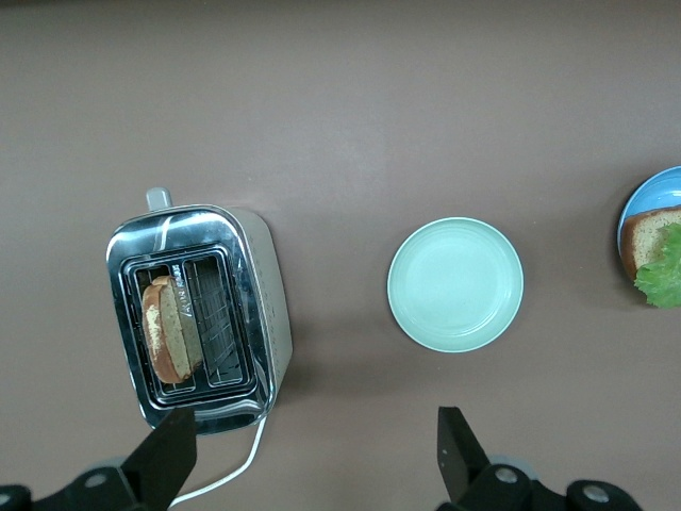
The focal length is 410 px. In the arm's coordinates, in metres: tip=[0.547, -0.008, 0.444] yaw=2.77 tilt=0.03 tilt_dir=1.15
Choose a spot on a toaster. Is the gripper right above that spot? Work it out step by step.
Toaster: at (250, 310)
Spot straight below the gripper: (337, 267)
Offset right in the picture ≈ -0.090 m
Offset up in the picture ≈ -0.020 m
Picture right, in the arm's axes = (cos(yaw), sin(yaw)) = (cos(2.77), sin(2.77)) = (-0.932, 0.363)
Picture up, in the arm's axes = (-sin(yaw), cos(yaw)) = (-0.363, -0.932)
Move = offset right × picture right + offset up × picture up = -0.090 × (-0.932, 0.363) + (-0.020) × (-0.363, -0.932) = (0.091, -0.014) m
Target = tip + move = (0.547, -0.008) + (0.091, -0.014) = (0.638, -0.022) m
Distance to move = √(0.091² + (-0.014)²) = 0.092 m
Lined up (within 0.02 m)? 0.092 ≥ 0.02, so no
